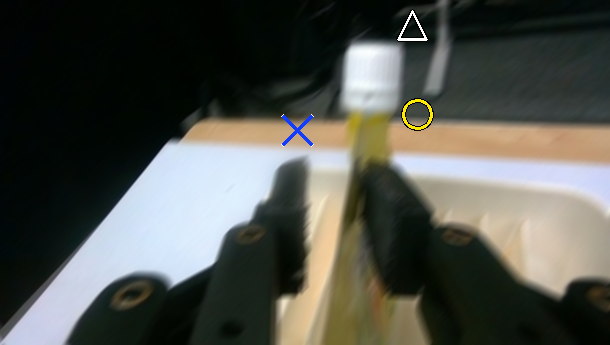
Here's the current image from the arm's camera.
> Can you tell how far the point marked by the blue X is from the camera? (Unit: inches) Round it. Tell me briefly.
20 inches from the camera.
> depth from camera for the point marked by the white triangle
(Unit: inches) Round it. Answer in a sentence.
The depth is 71 inches.
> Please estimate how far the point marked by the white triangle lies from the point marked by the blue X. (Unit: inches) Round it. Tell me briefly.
Around 65 inches.
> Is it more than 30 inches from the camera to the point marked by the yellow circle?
yes
